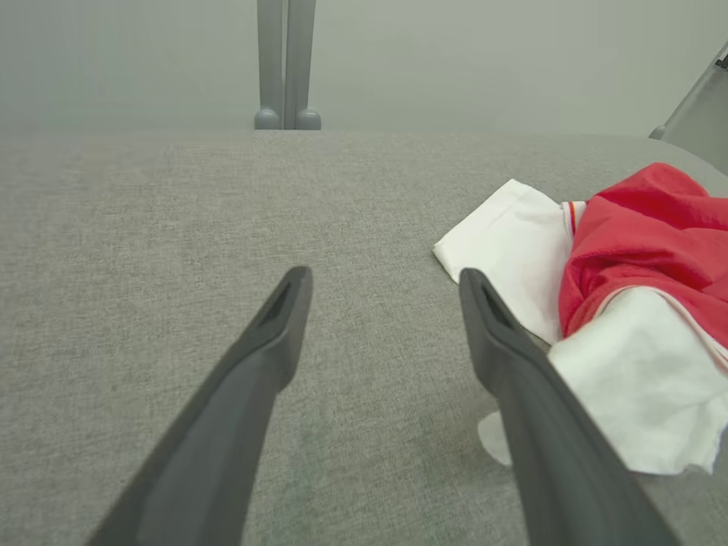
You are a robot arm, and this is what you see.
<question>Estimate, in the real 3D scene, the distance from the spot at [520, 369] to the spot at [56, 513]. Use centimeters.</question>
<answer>16.0 cm.</answer>
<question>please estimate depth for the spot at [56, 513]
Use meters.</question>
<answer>0.126 m.</answer>
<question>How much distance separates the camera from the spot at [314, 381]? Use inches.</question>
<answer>6.7 in.</answer>
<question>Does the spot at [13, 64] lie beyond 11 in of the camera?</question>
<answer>Yes.</answer>
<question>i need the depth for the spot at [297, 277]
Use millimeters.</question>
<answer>98 mm.</answer>
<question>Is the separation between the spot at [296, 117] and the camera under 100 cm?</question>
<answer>Yes.</answer>
